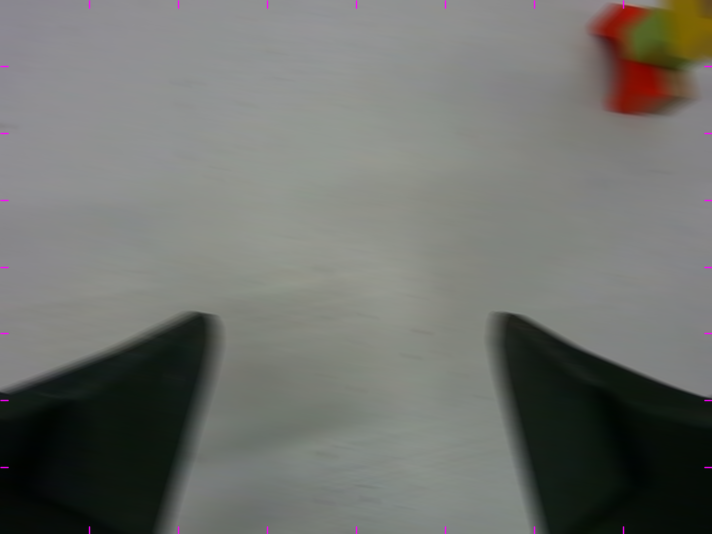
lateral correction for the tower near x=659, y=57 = right
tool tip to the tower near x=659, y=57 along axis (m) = 0.25
